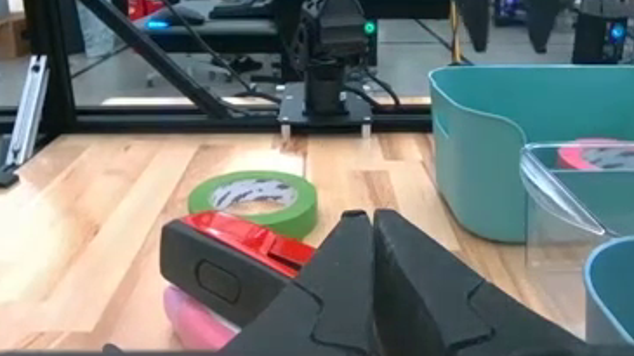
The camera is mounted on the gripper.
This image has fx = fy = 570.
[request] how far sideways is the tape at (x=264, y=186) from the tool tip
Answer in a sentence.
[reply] Relative to the jaws, the side-to-side position of the tape at (x=264, y=186) is 7 centimetres to the left.
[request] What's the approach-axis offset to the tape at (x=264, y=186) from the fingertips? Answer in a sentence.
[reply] The approach-axis offset between the TCP and the tape at (x=264, y=186) is 40 centimetres.
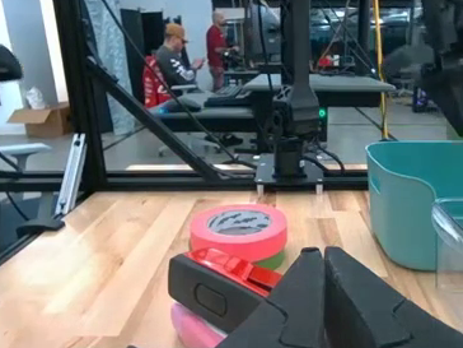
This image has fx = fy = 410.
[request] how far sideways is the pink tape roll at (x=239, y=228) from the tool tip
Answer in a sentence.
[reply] Relative to the jaws, the side-to-side position of the pink tape roll at (x=239, y=228) is 7 centimetres to the left.
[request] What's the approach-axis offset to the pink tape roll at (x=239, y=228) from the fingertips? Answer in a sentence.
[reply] The approach-axis offset between the TCP and the pink tape roll at (x=239, y=228) is 35 centimetres.
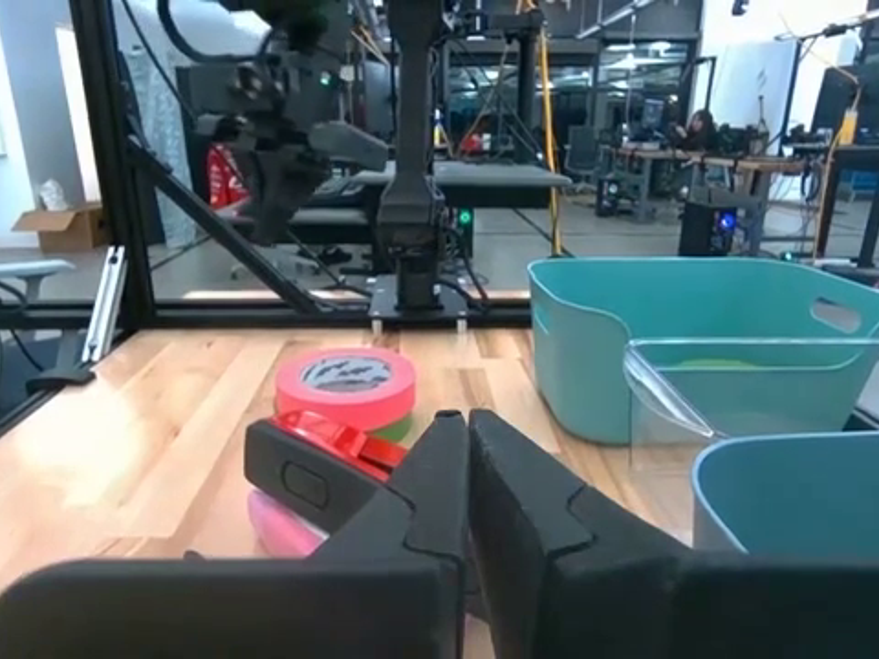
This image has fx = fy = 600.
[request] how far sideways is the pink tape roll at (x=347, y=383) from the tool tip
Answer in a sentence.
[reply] Relative to the jaws, the side-to-side position of the pink tape roll at (x=347, y=383) is 7 centimetres to the left.
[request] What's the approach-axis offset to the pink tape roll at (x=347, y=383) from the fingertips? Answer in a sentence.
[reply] The approach-axis offset between the TCP and the pink tape roll at (x=347, y=383) is 35 centimetres.
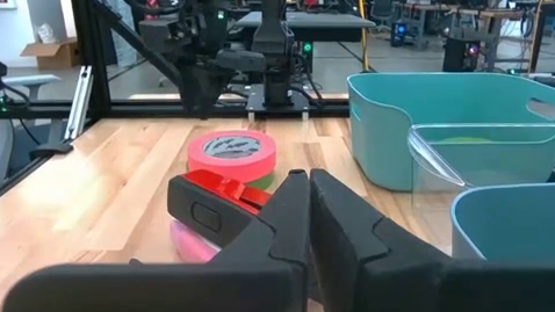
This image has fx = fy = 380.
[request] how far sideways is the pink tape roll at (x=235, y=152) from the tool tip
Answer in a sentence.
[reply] Relative to the jaws, the side-to-side position of the pink tape roll at (x=235, y=152) is 6 centimetres to the left.
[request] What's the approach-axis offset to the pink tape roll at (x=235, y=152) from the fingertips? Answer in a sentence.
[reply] The approach-axis offset between the TCP and the pink tape roll at (x=235, y=152) is 35 centimetres.
